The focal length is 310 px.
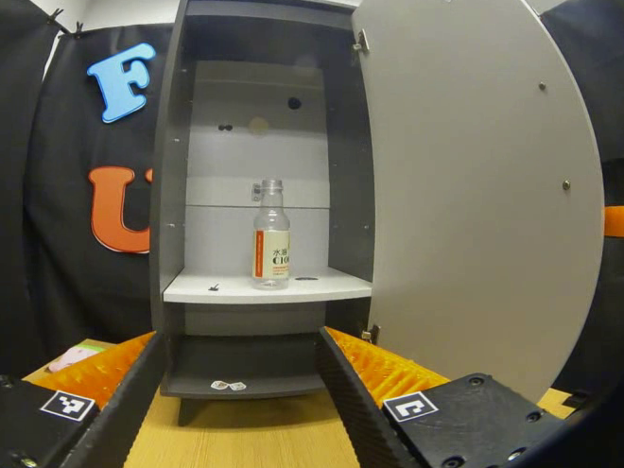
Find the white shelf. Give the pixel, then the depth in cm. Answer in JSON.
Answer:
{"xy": [225, 290], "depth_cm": 48.8}

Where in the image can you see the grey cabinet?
[170,169]

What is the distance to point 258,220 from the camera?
1.659 feet

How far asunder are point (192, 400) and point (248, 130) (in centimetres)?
76.7

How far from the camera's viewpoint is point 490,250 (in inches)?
11.07

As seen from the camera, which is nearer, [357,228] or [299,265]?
[357,228]

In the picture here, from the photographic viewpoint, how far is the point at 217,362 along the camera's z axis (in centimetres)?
55.9

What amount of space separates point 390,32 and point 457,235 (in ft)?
1.26

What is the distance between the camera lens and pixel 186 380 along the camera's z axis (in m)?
0.47

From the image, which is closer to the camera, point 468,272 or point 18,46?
point 468,272

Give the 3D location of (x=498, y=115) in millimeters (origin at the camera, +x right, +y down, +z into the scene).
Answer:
(202, -126, 248)

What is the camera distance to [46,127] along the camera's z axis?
0.67m

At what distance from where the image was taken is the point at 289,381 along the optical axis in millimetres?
506

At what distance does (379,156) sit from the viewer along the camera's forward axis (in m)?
0.50

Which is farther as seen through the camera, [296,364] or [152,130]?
[152,130]

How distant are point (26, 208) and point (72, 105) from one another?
1.475 ft

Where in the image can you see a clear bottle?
(271,234)

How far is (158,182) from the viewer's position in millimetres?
398

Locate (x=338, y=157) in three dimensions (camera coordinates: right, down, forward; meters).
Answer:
(0.067, -0.205, 0.703)

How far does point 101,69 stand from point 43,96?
25.6 cm
